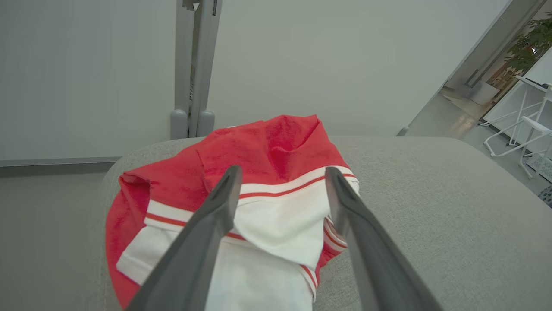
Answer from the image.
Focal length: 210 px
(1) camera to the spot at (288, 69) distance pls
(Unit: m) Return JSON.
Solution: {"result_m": 0.559}
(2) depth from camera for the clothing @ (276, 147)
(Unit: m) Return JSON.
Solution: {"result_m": 0.193}
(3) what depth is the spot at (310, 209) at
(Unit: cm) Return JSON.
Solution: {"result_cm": 17.0}
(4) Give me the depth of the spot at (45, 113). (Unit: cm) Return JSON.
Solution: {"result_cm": 42.3}
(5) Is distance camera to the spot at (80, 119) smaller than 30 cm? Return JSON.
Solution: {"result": false}
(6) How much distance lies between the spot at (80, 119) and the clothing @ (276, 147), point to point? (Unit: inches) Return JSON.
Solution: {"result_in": 20.9}
